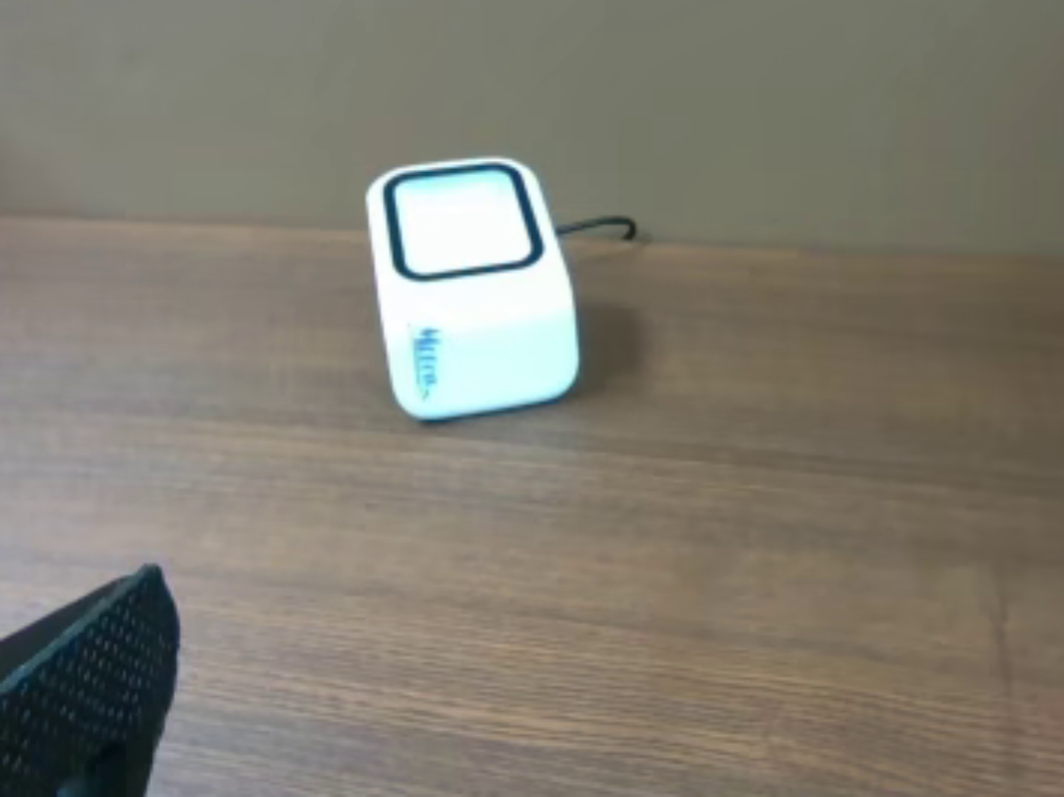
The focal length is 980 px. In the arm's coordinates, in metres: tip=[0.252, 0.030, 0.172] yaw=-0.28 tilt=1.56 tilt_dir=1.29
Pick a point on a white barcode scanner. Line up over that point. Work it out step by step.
White barcode scanner: at (469, 268)
Going straight down, the gripper lands: below the picture
Gap right in the picture ≈ -0.085 m
Gap up in the picture ≈ 0.346 m
Picture right, in the arm's axes = (cos(yaw), sin(yaw)) = (cos(-0.28), sin(-0.28)) = (0.961, -0.276)
Picture up, in the arm's axes = (-sin(yaw), cos(yaw)) = (0.276, 0.961)
Move = gap right * picture right + gap up * picture up = -0.085 * (0.961, -0.276) + 0.346 * (0.276, 0.961) = (0.014, 0.356) m
Target = tip + move = (0.252, 0.030) + (0.014, 0.356) = (0.266, 0.386) m
Length of the move = sqrt(0.014^2 + 0.356^2) = 0.356 m
Lined up already (within 0.02 m)? 0.356 >= 0.02, so no
